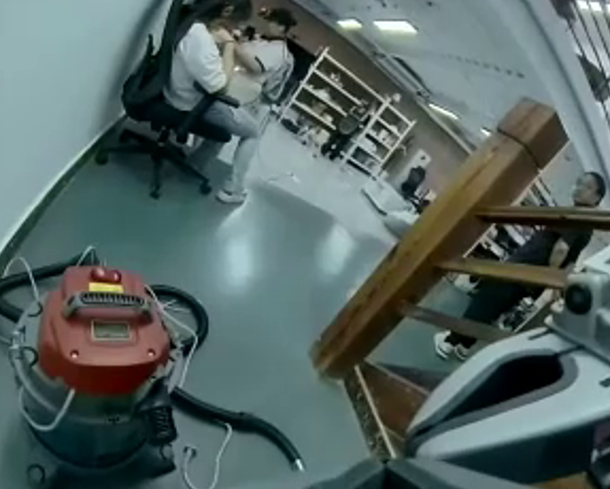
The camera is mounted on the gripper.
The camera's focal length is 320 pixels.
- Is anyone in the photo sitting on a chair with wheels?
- Yes, a person is sitting on a wheeled office chair.
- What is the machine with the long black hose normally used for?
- Vacuuming up dirt and dust
- How far does the surface at <324, 307> sit from the vacuum seen at <98, 366>?
- The surface at <324, 307> lies at a distance from the vacuum seen at <98, 366> of about 139 centimetres.
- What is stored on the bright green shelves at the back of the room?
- The shelves are white, not green.
- distance camera the vacuum seen at <98, 366>
- The depth at the vacuum seen at <98, 366> is 43 centimetres.
